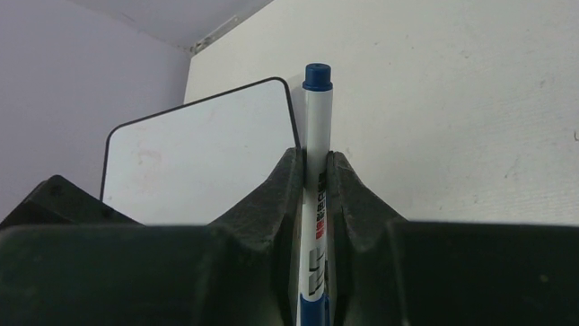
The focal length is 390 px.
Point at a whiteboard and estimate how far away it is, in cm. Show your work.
Pixel: (195, 154)
Edges: (101, 193), (296, 132)
Apparent span = √((296 − 101)² + (193 − 132)²) = 204 px
Real span ≈ 29.4 cm
Distance = focal length × real span / apparent span = 390 × 29.4 / 204 = 56.2 cm
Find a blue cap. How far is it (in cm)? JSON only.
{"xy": [316, 83], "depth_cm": 13.1}
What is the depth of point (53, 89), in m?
0.783
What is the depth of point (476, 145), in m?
0.380
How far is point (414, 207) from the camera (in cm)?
40.7
